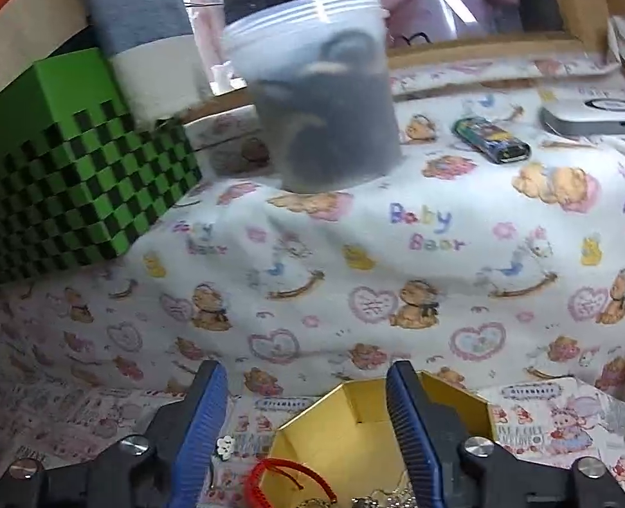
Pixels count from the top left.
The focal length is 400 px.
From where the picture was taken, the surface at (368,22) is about 18 centimeters away.
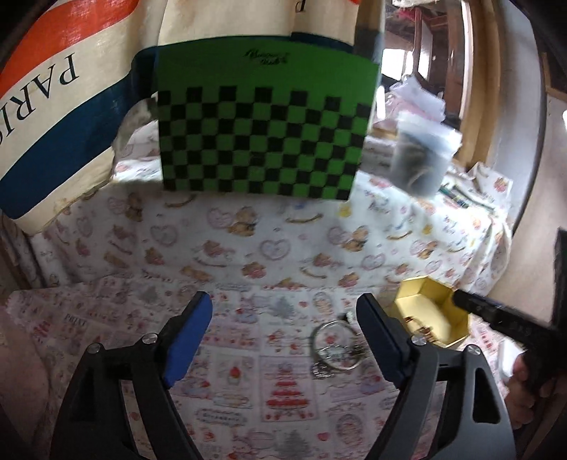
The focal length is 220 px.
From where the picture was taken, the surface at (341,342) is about 22 centimeters away.
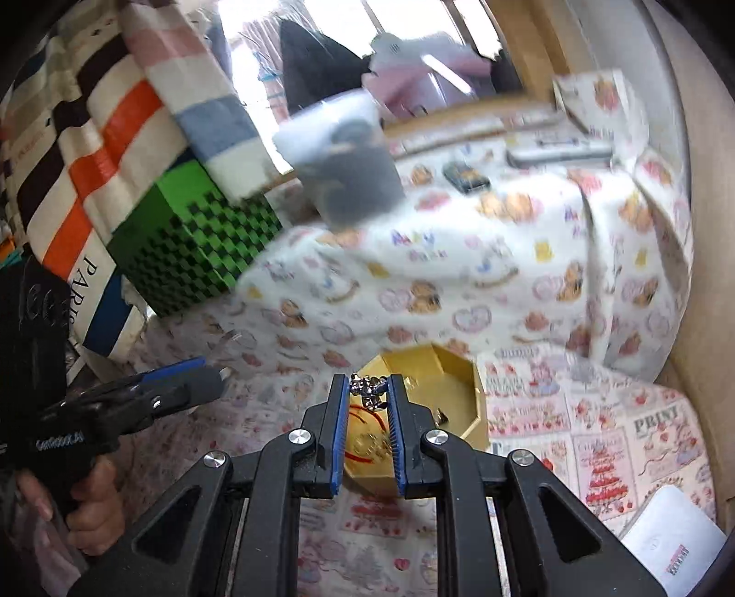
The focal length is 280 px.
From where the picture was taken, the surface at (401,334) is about 27 centimeters away.
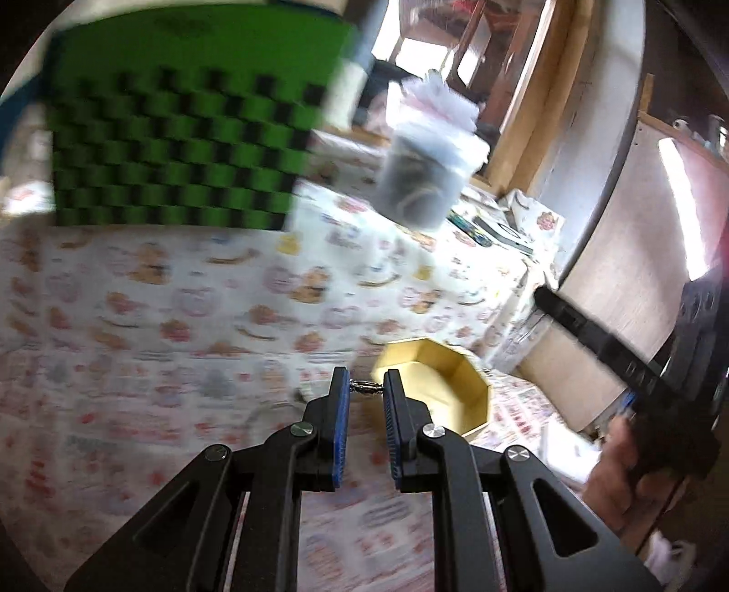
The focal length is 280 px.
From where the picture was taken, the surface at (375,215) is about 23 centimeters away.
